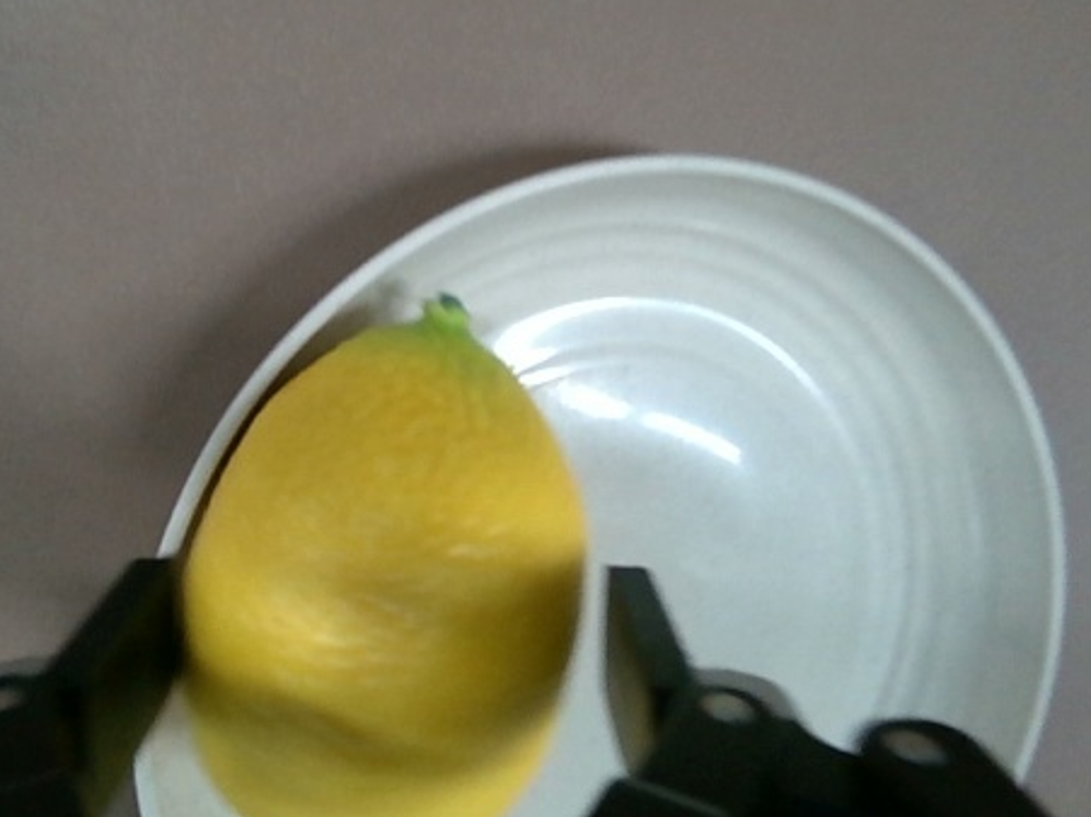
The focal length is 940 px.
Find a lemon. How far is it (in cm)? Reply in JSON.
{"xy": [381, 578], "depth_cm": 12.9}
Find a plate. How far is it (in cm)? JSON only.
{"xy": [789, 407], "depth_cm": 19.7}
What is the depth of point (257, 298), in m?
0.175
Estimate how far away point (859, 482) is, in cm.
20.2
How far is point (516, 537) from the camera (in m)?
0.137
